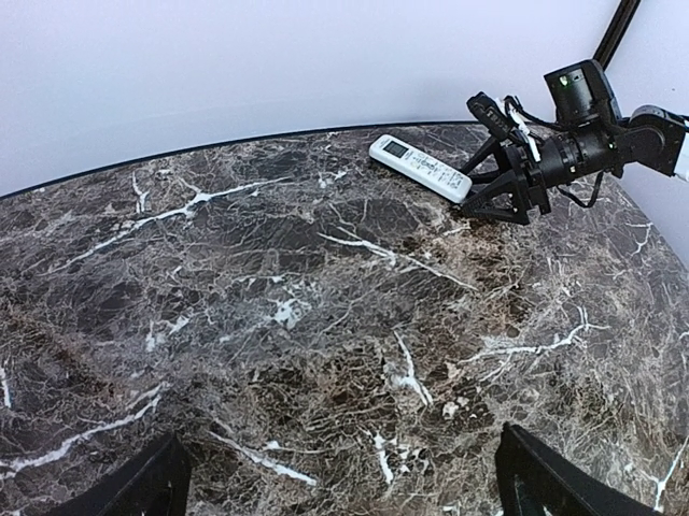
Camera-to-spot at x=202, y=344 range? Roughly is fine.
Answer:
Approximately 28 cm
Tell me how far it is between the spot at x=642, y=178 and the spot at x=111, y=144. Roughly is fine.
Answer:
Approximately 96 cm
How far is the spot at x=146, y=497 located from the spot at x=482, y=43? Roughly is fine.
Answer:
Approximately 65 cm
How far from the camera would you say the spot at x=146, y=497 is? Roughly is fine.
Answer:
Approximately 7 cm
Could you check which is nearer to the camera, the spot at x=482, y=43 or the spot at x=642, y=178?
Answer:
The spot at x=482, y=43
